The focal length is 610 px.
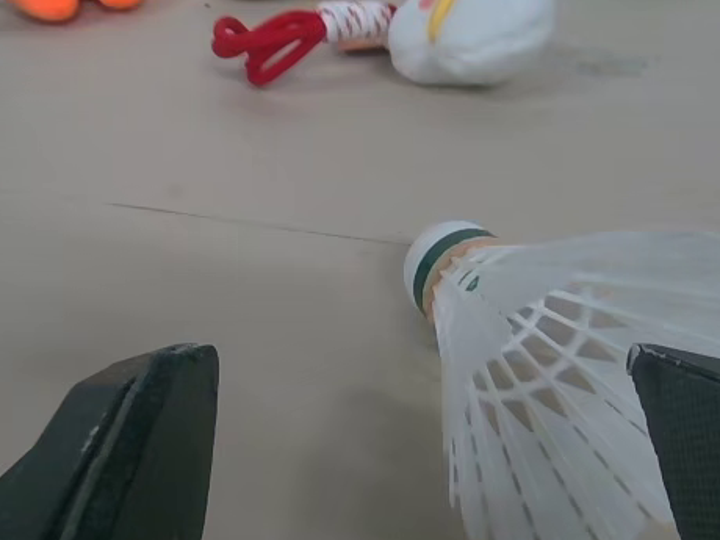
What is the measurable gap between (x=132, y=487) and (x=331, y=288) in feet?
0.403

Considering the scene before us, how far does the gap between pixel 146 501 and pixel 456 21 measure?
0.774 ft

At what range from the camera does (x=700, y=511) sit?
78mm

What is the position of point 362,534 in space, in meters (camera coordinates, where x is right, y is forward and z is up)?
(0.001, 0.117, -0.052)

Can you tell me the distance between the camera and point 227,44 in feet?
0.889

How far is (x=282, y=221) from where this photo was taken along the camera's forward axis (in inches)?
8.34

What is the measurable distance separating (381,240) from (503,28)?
115 millimetres

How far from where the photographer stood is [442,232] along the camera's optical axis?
16.6 centimetres

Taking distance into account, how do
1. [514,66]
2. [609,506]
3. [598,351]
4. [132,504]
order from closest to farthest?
[132,504] < [609,506] < [598,351] < [514,66]

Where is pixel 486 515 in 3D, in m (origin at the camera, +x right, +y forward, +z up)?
(0.025, 0.118, -0.048)

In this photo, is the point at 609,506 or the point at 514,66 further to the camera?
the point at 514,66

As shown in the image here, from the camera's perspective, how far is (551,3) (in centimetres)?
25.9

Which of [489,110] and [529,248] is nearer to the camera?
[529,248]

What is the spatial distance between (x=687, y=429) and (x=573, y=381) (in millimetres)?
52

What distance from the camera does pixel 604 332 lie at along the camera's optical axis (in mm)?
144

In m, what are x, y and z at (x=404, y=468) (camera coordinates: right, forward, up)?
(0.010, 0.131, -0.043)

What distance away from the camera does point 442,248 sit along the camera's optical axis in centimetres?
16.0

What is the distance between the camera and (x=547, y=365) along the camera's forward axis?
142mm

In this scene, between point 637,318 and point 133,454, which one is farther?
point 637,318

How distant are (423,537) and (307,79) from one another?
245 mm

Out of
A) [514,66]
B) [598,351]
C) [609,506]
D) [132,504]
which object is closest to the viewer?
[132,504]

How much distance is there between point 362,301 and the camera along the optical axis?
0.178 meters

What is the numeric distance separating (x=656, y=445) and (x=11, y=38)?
1.355 feet
